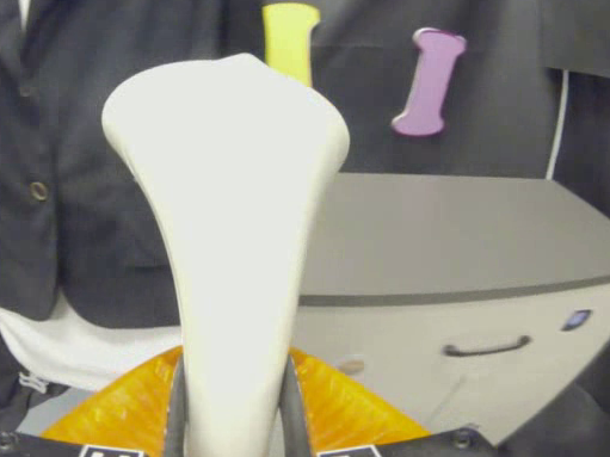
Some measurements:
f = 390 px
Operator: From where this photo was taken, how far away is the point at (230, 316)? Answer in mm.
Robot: approximately 116 mm
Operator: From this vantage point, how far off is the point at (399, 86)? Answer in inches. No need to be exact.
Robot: approximately 22 in
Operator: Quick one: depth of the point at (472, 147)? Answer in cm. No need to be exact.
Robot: approximately 64 cm
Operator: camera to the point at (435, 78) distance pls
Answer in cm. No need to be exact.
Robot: approximately 57 cm
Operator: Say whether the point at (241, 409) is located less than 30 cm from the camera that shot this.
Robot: yes
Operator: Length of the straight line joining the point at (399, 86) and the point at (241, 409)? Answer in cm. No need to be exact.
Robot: approximately 59 cm
